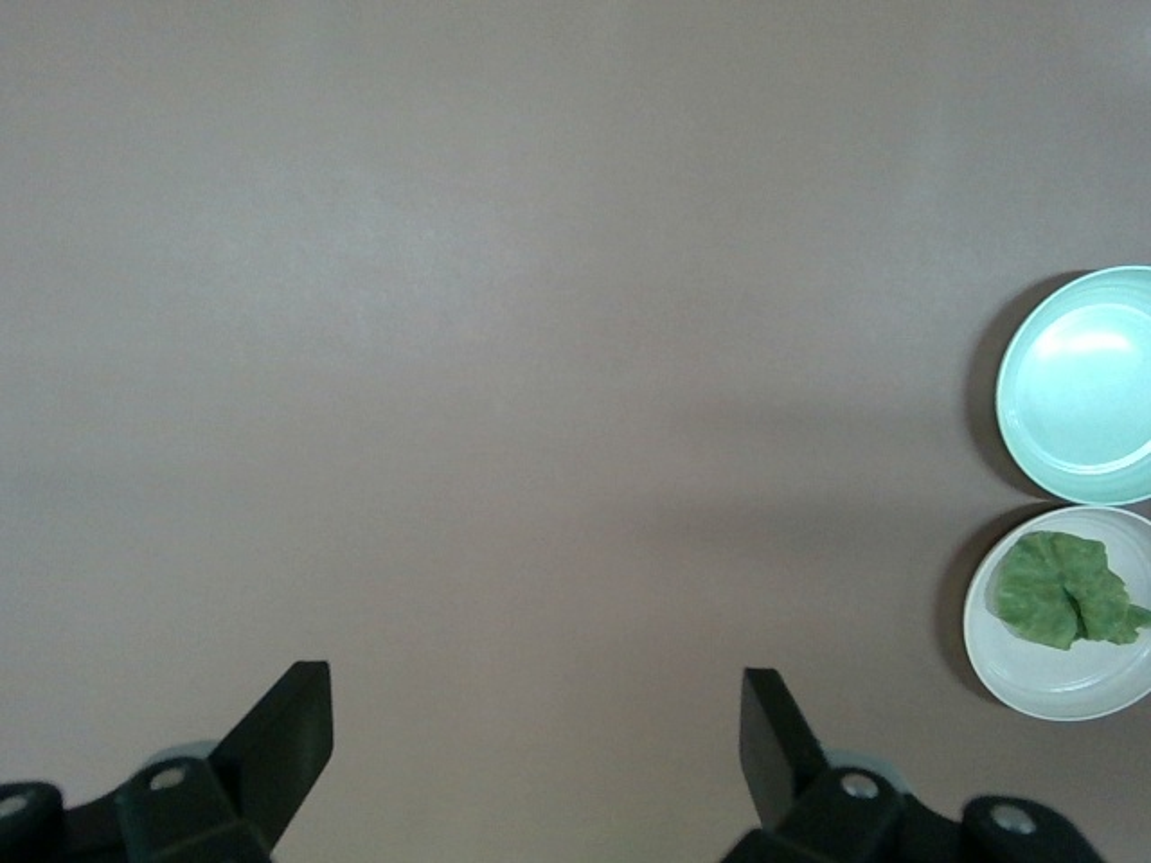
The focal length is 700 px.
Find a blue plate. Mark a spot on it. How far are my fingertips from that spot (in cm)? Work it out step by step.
Where the fingertips would meet: pixel (537, 702), depth: about 16.4 cm
Blue plate: pixel (1072, 394), depth: about 59.1 cm
Ahead = object depth - fingertip depth = 59.1 - 16.4 = 42.7 cm
Right of the fingertips: about 43.1 cm
Down from the fingertips: about -10.0 cm
Total distance = sqrt(ahead^2 + right^2 + down^2) = sqrt(42.7^2 + 43.1^2 + (-10.0)^2) = 61.5 cm
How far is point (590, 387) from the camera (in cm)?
59.6
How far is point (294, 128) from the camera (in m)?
0.57
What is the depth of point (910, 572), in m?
0.62
